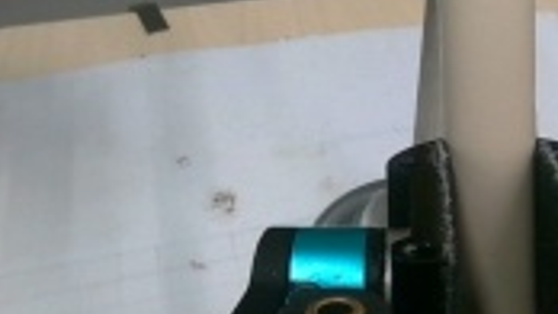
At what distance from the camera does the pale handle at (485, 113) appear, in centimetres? 9.5 centimetres or so.
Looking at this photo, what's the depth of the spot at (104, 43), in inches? 26.2 inches from the camera.
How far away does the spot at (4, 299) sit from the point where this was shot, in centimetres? About 45.7 centimetres.
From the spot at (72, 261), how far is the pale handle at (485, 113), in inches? It comes to 16.4 inches.
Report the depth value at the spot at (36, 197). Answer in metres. It's about 0.517 metres away.
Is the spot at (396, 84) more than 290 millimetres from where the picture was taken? yes
